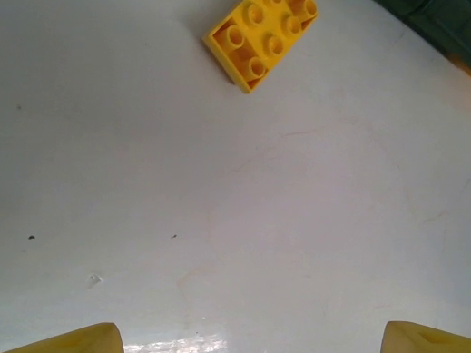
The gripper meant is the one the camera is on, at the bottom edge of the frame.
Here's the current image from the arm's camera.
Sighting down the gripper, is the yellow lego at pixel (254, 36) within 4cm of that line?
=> No.
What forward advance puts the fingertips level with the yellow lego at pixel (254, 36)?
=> 111mm.
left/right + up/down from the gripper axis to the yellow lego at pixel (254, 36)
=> 2mm to the right, then 72mm up.
